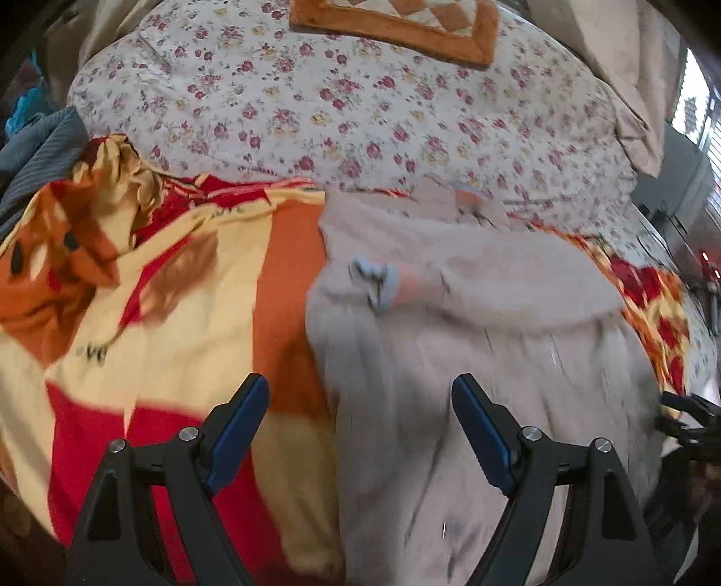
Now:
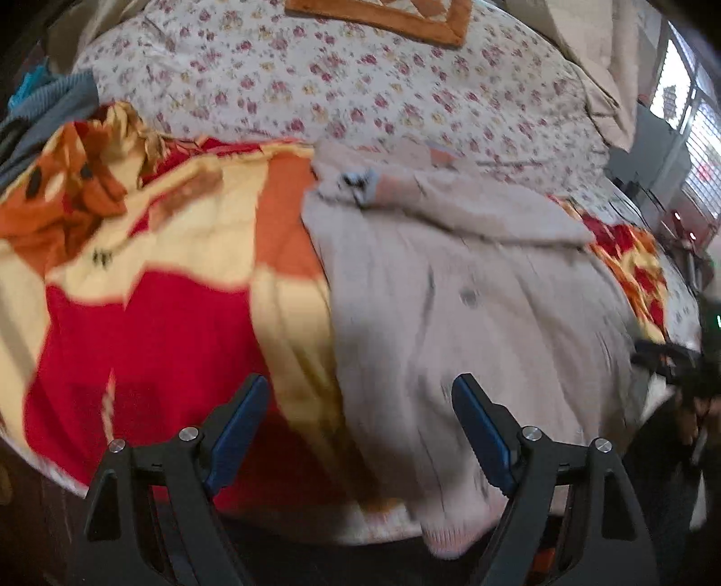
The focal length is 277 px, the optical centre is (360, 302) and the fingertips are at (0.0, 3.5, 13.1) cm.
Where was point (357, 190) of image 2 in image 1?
[371, 289]
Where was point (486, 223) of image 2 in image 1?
[514, 317]
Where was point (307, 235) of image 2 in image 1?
[310, 356]
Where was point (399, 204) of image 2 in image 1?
[418, 302]
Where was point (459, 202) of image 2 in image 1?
[487, 291]
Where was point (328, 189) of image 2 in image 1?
[338, 280]
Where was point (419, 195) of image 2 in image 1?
[443, 295]
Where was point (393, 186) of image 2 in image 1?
[413, 286]
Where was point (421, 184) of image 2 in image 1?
[445, 277]
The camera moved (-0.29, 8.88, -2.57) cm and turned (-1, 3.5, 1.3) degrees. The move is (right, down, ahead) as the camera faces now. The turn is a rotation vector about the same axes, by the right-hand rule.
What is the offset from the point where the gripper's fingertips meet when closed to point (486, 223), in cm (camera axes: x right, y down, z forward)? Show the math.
Same point in image 1: (514, 317)
Lens distortion: too large to triangulate
Depth by eye ≈ 26.1 cm
Right of the camera ≈ 13.2 cm
Down from the camera ≈ -8.2 cm
Offset = (right, down, depth) - fingertips = (13.2, -8.2, 26.1) - (0.0, 3.5, 13.1) = (13.2, -11.7, 13.0) cm
Between the fingers? no
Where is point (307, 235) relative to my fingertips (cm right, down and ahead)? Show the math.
Same point in image 1: (310, 356)
Lens distortion: small
Without the rotation = (310, 356) rotated by (1, -3.5, -1.3) degrees = (294, 353)
Shift in y = 353 - 235 = 118 px
Pixels from centre = 353 - 302 = 51 px
Depth = (focal length * move down - pixels from centre * move ahead) / shift = (277 * 8.88 - 51 * (-2.57)) / 118 = (2459.76 - (-131.07)) / 118 = 2590.83 / 118 = 22.0 cm
Right of the camera ≈ -4.4 cm
Down from the camera ≈ -5.5 cm
Offset = (right, down, depth) - fingertips = (-4.4, -5.5, 22.0) - (0.0, 3.5, 13.1) = (-4.4, -9.0, 8.9) cm
Between the fingers? no
